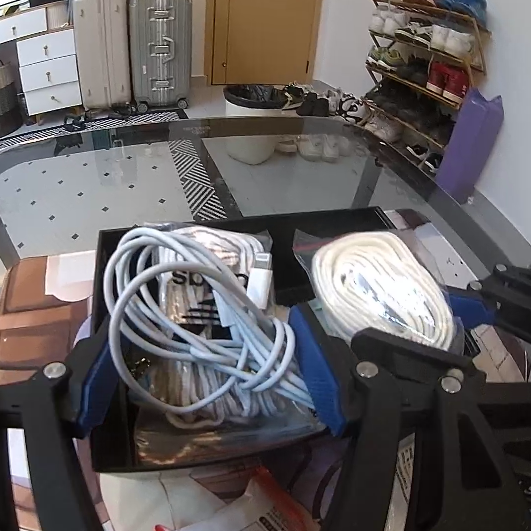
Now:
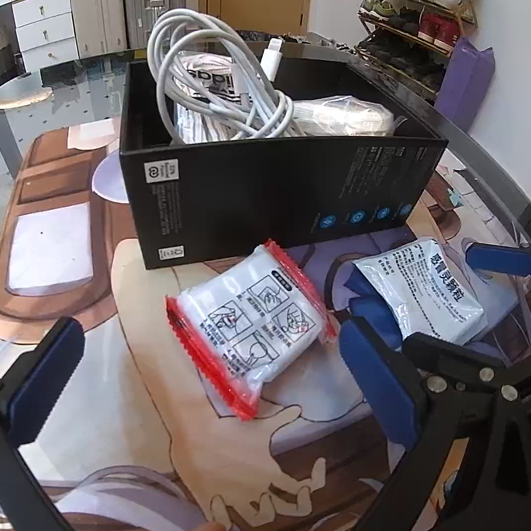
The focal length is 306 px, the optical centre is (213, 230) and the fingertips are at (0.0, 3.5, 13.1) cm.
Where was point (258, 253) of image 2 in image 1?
[248, 497]
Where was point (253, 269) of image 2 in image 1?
[242, 514]
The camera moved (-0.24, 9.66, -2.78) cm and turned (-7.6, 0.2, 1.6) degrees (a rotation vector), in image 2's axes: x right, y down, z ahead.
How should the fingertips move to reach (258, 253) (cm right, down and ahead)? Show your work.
In image 1: (248, 497)
Lens distortion: too large to triangulate
Depth: about 14.0 cm
Right of the camera = (x - centre x) * depth / focal length = (258 - 213) * 14.0 / 306 = 2.1 cm
Down from the camera = (y - centre y) * depth / focal length = (253 - 230) * 14.0 / 306 = 1.1 cm
Offset = (right, down, depth) - fingertips = (2.1, 1.1, 14.0) - (0.0, 3.5, 13.1) = (2.1, -2.4, 0.9) cm
If I closed now, would that point be between the fingertips? no
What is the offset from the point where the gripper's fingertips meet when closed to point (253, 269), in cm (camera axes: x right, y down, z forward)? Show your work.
In image 1: (242, 514)
Lens distortion: too large to triangulate
Depth: about 13.4 cm
Right of the camera = (x - centre x) * depth / focal length = (253 - 213) * 13.4 / 306 = 1.8 cm
Down from the camera = (y - centre y) * depth / focal length = (269 - 230) * 13.4 / 306 = 1.7 cm
Offset = (right, down, depth) - fingertips = (1.8, 1.7, 13.4) - (0.0, 3.5, 13.1) = (1.8, -1.8, 0.3) cm
If I closed now, would that point be between the fingertips? maybe
